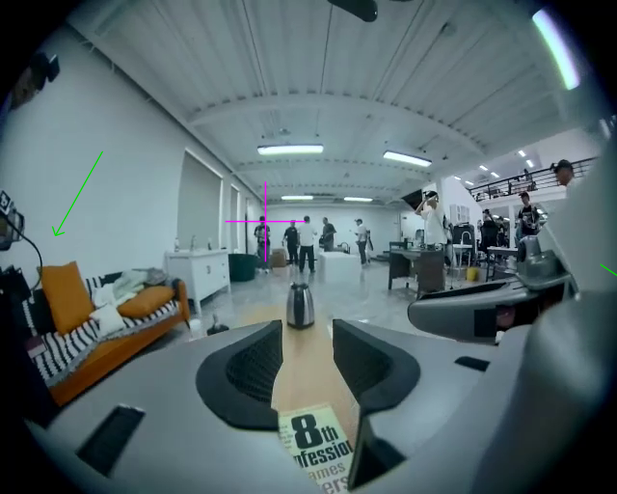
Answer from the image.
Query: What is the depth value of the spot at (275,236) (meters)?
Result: 5.04 meters
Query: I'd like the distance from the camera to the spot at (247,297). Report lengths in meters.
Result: 2.25 meters
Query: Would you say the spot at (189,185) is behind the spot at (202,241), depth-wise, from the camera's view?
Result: No
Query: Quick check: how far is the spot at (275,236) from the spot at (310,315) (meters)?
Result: 4.55 meters
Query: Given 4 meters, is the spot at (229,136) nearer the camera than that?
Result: Yes
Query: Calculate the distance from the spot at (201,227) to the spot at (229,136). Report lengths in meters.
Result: 1.82 meters
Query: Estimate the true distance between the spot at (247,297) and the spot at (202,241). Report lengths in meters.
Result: 1.47 meters
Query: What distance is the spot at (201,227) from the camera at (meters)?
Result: 2.49 meters
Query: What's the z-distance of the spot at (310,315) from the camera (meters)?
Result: 0.69 meters
